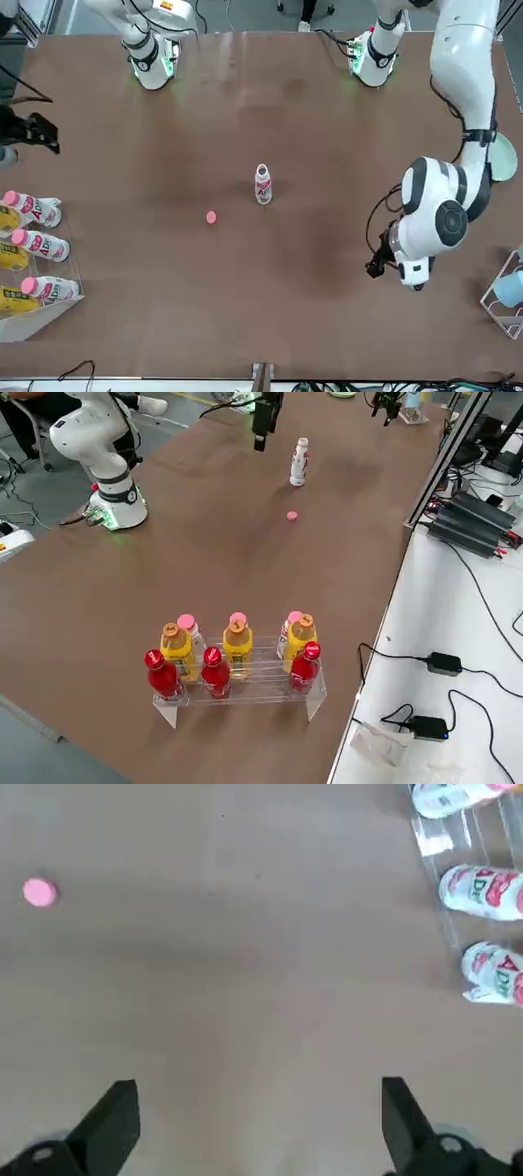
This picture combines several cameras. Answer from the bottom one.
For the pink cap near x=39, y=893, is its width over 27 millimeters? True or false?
true
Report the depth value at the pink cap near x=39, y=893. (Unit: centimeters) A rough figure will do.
58 centimeters
